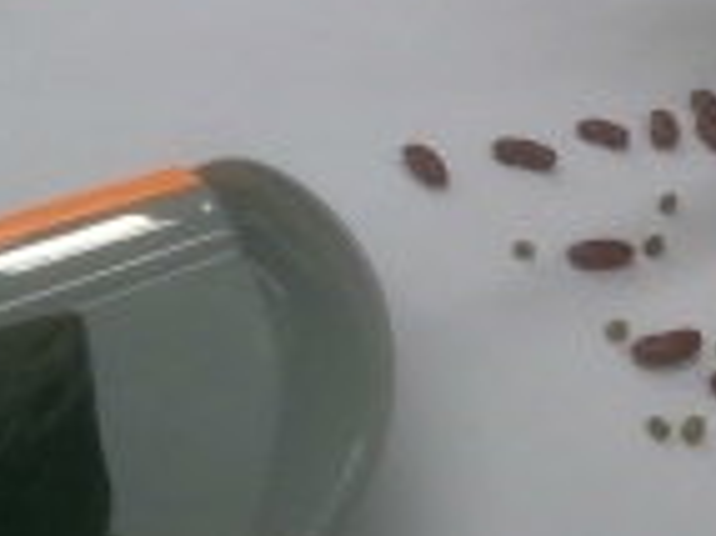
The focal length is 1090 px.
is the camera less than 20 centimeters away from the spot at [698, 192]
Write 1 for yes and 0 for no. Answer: 0
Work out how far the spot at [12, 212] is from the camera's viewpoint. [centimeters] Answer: 26.4
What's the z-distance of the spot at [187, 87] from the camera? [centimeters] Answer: 32.1
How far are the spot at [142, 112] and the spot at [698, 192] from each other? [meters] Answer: 0.154
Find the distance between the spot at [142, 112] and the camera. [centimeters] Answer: 30.8
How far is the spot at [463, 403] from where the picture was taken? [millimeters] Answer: 225
